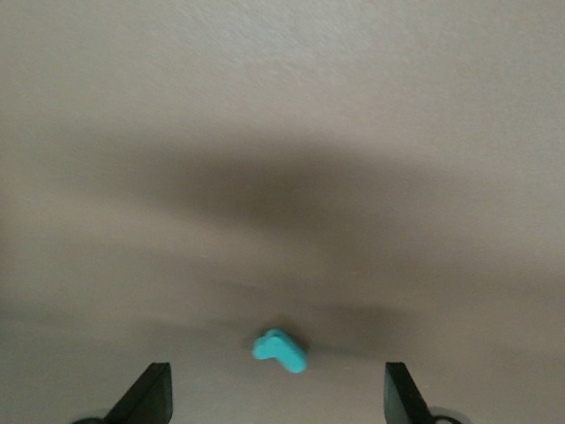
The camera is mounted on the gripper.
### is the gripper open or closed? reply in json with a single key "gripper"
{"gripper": "open"}

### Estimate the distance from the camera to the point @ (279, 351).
Roughly 197 mm from the viewpoint.

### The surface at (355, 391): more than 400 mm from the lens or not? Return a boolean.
false

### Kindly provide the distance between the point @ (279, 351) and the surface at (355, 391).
That's roughly 51 mm.

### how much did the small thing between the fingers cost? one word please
unknown

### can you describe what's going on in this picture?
a small, bent teal piece is lying on a plain beige-grey surface, with soft shadows spread across the middle. the tips of two dark gripper fingers show at the bottom edge, one on either side of the piece. nothing else is on the surface.

